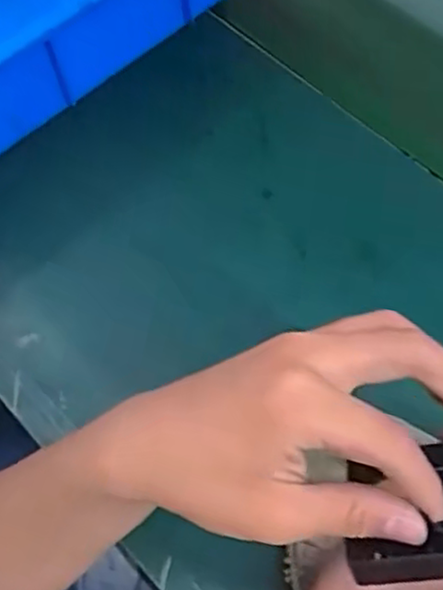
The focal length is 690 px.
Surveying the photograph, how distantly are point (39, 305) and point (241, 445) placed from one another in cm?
31.1

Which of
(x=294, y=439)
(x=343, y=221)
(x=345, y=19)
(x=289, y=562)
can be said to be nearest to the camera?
(x=294, y=439)

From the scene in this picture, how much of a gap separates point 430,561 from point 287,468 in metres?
0.07

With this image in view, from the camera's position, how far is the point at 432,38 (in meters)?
0.62

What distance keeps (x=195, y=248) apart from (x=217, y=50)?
0.20 meters

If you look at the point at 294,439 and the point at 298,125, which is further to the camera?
the point at 298,125

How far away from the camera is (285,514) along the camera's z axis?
27.9 centimetres

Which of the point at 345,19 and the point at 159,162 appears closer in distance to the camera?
the point at 159,162

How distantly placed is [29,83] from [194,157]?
13.7cm

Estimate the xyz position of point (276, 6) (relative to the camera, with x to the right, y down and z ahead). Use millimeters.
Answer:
(52, -271, 645)

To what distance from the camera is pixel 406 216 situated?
518 millimetres

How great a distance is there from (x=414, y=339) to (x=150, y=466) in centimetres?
12.2

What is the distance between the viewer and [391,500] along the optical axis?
0.28m

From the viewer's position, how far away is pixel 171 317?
527 mm

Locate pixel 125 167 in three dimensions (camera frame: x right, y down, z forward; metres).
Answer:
(-0.076, -0.101, 0.557)

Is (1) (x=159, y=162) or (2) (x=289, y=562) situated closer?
(2) (x=289, y=562)

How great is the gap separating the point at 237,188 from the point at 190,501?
1.009 feet

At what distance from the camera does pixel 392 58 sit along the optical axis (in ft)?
2.01

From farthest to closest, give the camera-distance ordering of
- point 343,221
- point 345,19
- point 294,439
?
1. point 345,19
2. point 343,221
3. point 294,439

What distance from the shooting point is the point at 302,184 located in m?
0.54

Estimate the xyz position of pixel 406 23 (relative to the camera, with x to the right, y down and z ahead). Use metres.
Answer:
(0.173, -0.254, 0.636)

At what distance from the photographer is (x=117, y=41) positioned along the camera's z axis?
22.47 inches

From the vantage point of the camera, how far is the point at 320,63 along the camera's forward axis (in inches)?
24.18
